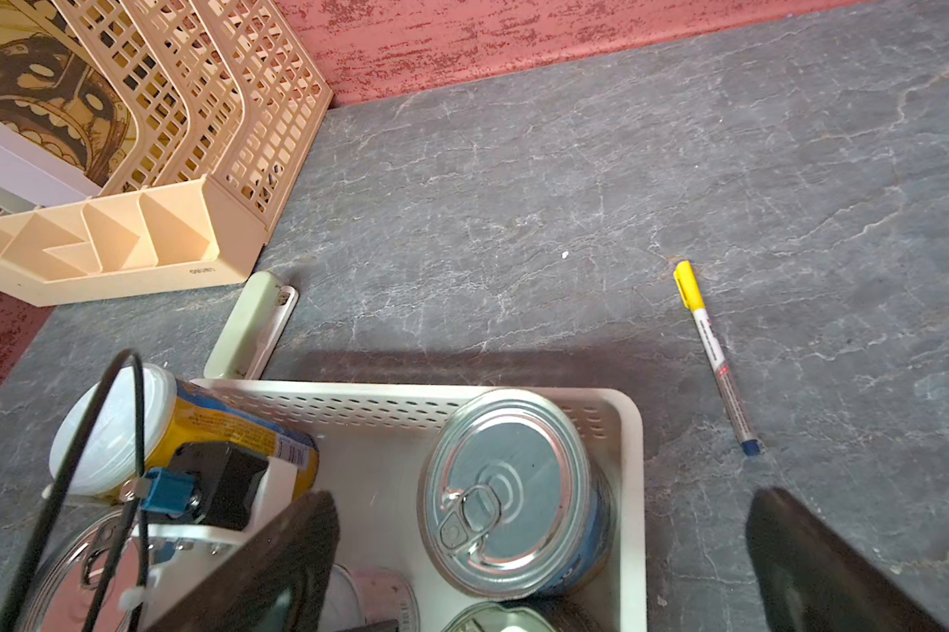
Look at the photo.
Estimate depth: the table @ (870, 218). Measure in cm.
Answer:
Its depth is about 35.5 centimeters.
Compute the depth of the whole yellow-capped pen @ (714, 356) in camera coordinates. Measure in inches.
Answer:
I'd estimate 12.6 inches.
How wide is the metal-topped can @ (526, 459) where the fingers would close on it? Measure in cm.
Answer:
roughly 8.7 centimeters
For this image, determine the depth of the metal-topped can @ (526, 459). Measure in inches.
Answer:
8.5 inches, roughly.
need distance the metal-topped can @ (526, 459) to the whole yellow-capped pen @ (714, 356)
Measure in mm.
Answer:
That's roughly 170 millimeters.
